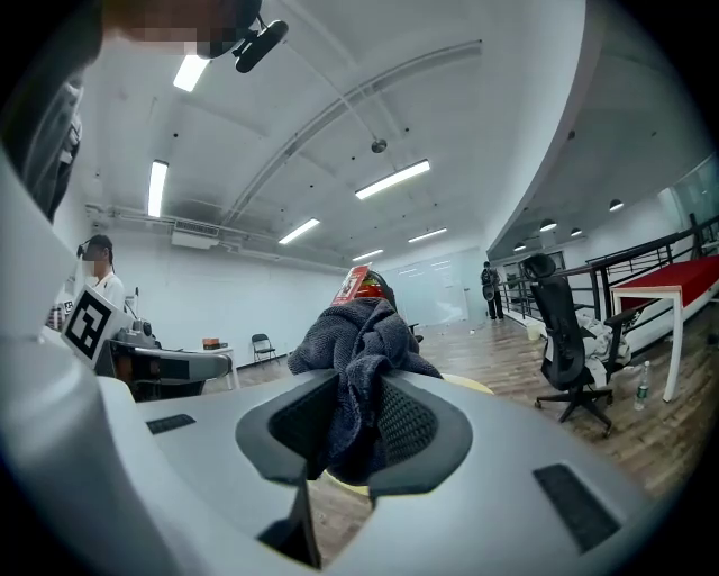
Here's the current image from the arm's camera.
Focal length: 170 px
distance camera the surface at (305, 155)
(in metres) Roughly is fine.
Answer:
2.4 m.
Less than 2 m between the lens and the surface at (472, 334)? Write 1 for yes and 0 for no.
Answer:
0
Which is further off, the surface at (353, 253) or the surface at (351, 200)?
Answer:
Looks like the surface at (353, 253).
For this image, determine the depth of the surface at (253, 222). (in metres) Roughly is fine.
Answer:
Looks like 4.0 m.
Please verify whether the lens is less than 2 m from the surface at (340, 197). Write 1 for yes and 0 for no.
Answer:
0
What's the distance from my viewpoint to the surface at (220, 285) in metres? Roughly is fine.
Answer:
Estimated at 3.5 m.
